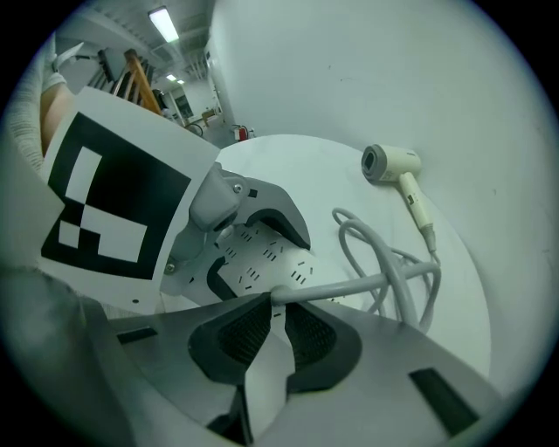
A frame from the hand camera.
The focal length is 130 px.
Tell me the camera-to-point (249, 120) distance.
118.1 centimetres

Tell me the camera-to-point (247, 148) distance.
37.6 centimetres

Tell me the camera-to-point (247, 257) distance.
14.4 centimetres

